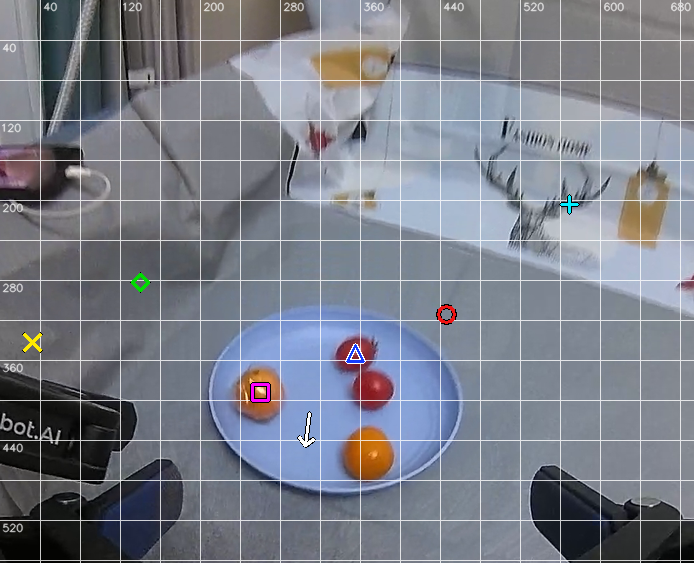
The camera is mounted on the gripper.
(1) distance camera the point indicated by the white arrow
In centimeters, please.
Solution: 38.1 centimetres
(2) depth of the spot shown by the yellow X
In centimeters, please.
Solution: 33.8 centimetres
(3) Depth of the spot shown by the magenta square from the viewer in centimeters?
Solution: 38.2 centimetres
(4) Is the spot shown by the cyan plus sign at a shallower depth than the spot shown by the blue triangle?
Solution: Nope
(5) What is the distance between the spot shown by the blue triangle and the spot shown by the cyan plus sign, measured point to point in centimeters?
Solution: 42.8 centimetres
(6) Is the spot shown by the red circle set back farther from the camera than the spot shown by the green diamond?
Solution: Yep
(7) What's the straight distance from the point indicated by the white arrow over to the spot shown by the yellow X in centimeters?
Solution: 21.6 centimetres
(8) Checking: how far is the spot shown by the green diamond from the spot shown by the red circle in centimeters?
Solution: 29.4 centimetres
